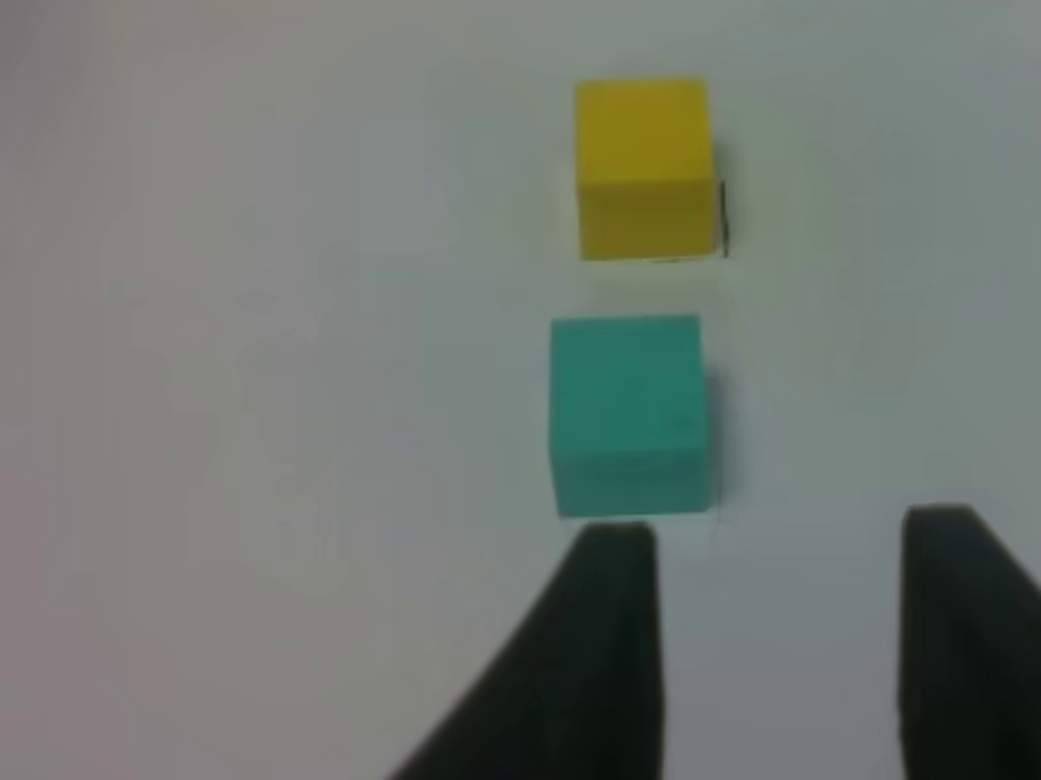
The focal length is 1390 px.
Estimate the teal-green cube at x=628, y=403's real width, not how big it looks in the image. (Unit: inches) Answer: 1.6 in.
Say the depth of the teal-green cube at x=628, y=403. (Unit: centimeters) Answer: 35.8 cm.
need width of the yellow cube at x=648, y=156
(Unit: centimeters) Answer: 4.0 cm.
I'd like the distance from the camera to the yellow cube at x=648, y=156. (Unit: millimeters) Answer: 407 mm.
